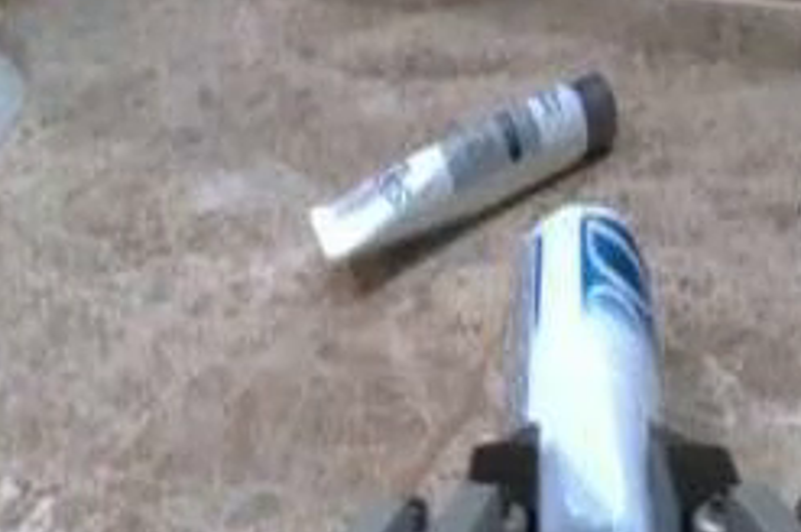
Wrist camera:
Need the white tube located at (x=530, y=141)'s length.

0.113 m

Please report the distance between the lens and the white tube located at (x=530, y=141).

0.378 m

